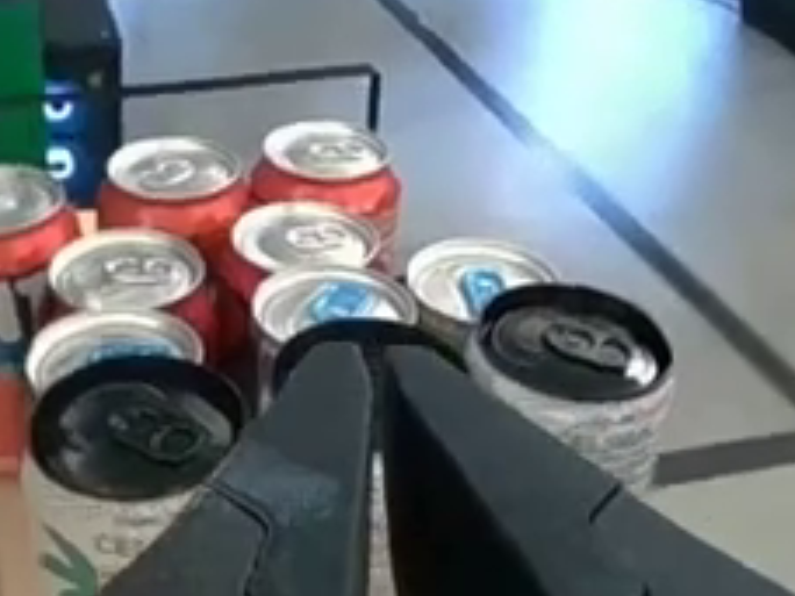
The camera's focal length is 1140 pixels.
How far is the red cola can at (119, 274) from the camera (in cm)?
41.3
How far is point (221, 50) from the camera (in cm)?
330.0
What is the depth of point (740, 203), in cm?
255.4
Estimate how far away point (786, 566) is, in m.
1.606
